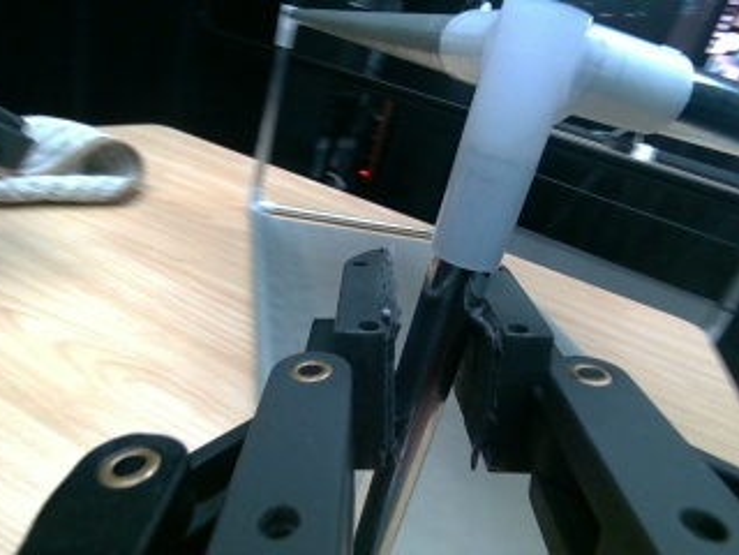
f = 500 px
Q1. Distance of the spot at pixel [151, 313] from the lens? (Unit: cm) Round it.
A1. The spot at pixel [151, 313] sits about 33 cm away.

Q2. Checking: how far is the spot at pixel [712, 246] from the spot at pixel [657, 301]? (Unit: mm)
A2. 297 mm or so.

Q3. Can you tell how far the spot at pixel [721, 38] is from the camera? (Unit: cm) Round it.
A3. I'd say 136 cm.

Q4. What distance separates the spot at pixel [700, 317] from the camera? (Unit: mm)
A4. Its depth is about 1556 mm.

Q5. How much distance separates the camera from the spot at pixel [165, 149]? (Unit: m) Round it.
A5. I'd say 0.67 m.

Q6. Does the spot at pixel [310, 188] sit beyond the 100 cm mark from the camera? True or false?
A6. False

